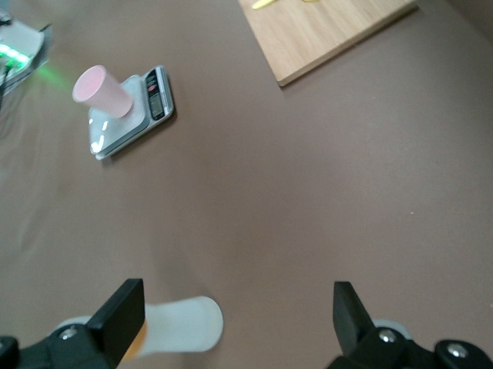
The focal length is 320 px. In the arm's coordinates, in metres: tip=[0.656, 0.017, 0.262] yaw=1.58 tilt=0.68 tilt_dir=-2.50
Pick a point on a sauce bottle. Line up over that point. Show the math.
Sauce bottle: at (180, 326)
Spot straight below the gripper: (348, 299)
Error right in the picture ≈ -0.184 m
Error up in the picture ≈ -0.025 m
Picture right, in the arm's axes = (cos(yaw), sin(yaw)) = (cos(1.58), sin(1.58)) = (-0.009, 1.000)
Picture up, in the arm's axes = (-sin(yaw), cos(yaw)) = (-1.000, -0.009)
Move = error right × picture right + error up × picture up = -0.184 × (-0.009, 1.000) + (-0.025) × (-1.000, -0.009) = (0.027, -0.184) m
Target = tip + move = (0.656, 0.017) + (0.027, -0.184) = (0.683, -0.167) m
Length of the move = √(0.027² + (-0.184)²) = 0.186 m
Lined up before the move (within 0.02 m)? 0.186 ≥ 0.02, so no
